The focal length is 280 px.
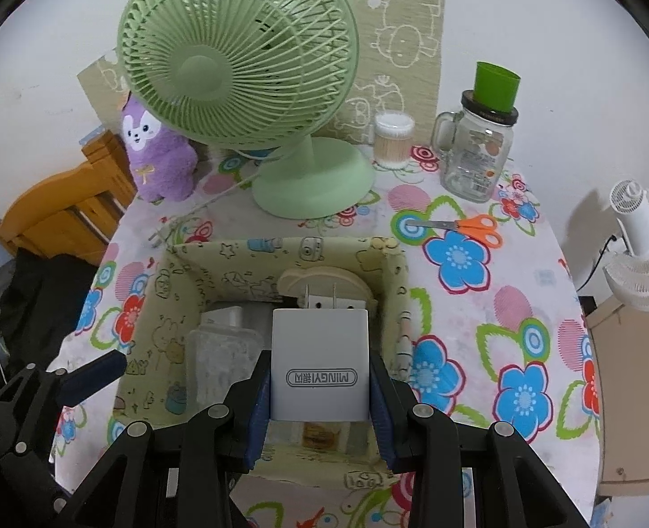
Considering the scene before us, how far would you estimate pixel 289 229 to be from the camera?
1.097ft

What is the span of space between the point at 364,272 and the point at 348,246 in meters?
0.028

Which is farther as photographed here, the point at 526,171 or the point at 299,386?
the point at 526,171

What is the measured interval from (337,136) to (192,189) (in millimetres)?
255

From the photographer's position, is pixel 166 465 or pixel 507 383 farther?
pixel 507 383

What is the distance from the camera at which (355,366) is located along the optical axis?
0.322 ft

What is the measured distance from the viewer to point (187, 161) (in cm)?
36.6

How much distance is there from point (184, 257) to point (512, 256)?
35.8cm

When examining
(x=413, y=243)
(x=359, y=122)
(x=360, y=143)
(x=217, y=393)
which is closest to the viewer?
(x=217, y=393)

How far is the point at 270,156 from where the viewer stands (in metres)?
0.393

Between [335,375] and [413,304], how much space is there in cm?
18.7

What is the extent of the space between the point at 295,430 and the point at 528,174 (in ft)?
1.959

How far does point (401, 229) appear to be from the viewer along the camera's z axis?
1.043 ft

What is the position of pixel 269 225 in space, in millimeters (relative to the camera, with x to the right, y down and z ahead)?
(-69, -50, 343)

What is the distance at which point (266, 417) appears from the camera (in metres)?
0.085

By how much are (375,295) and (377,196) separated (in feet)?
0.590

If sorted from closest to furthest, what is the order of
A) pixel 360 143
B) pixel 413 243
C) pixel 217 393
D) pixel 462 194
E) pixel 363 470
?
1. pixel 363 470
2. pixel 217 393
3. pixel 413 243
4. pixel 462 194
5. pixel 360 143

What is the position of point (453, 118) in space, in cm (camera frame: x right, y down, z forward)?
(16.0, -18.5, 28.2)

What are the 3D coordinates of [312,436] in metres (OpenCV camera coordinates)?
(-0.008, 0.129, 0.177)

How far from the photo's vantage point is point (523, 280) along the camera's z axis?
0.861 ft

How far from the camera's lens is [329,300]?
196 mm

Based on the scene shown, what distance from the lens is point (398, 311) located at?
16.1 centimetres

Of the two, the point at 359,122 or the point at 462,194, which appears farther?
the point at 359,122
